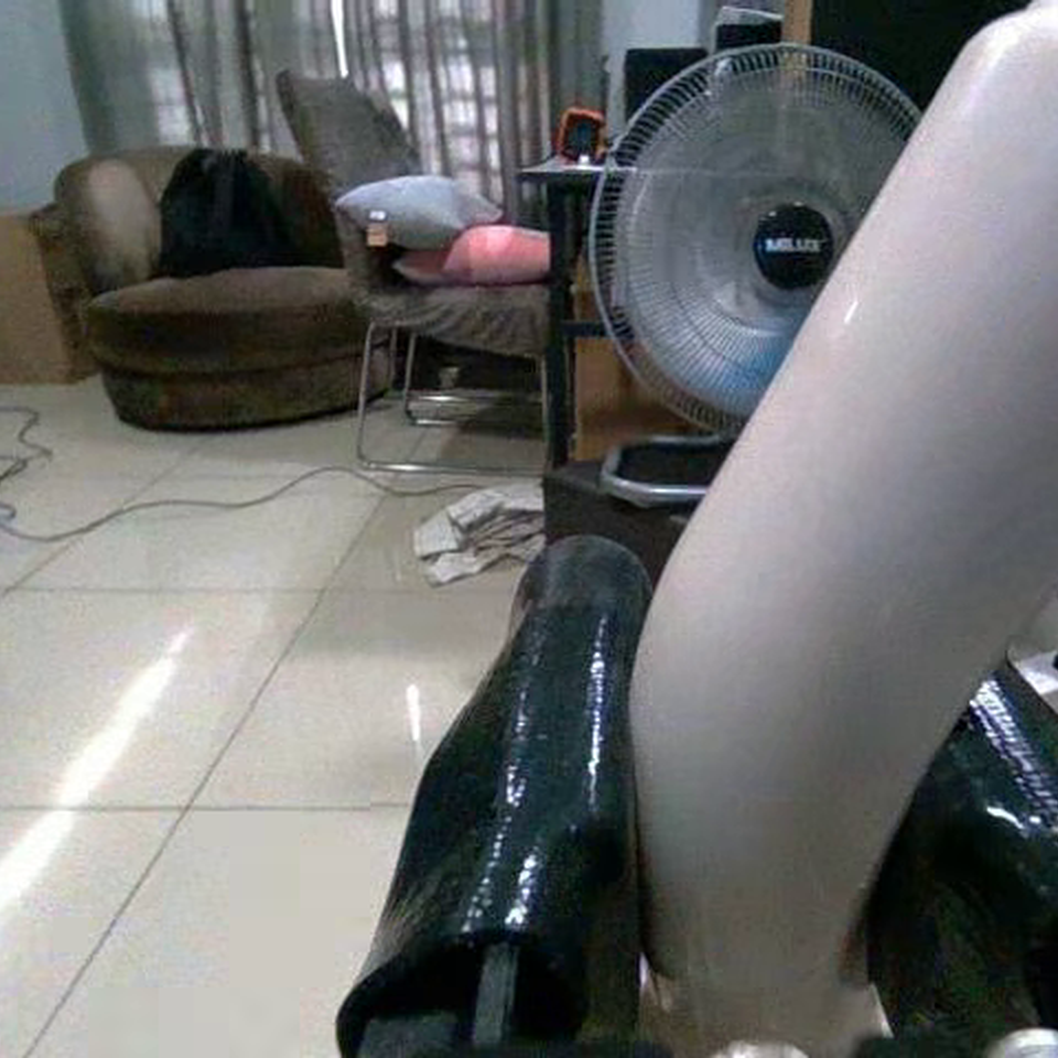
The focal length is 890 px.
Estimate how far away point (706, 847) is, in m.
0.062
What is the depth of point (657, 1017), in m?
0.071
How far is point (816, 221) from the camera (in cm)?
95.7
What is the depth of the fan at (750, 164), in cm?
94.5
